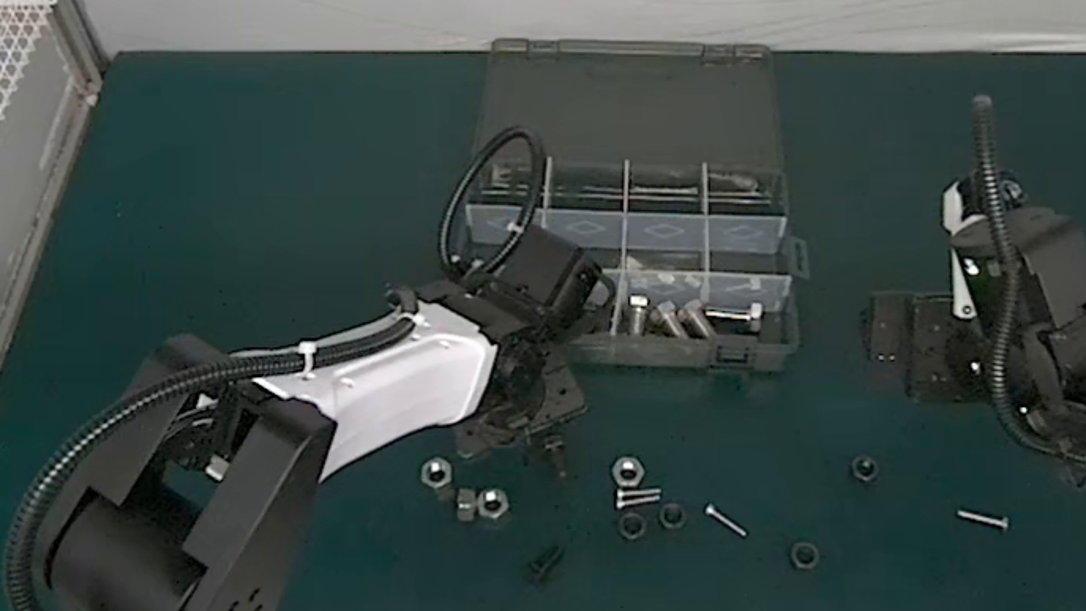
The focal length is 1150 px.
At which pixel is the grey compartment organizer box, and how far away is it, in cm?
(673, 161), 109.9 cm
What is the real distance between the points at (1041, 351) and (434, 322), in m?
0.332
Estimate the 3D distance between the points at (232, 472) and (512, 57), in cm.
78.2
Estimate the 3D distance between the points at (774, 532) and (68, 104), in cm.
86.5
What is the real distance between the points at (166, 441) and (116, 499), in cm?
3.4
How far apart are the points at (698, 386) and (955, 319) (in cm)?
32.8
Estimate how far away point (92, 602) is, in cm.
49.2
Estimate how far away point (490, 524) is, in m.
0.907
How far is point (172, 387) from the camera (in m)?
0.489
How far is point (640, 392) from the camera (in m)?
1.014
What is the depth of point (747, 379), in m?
1.012
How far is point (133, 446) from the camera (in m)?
0.506
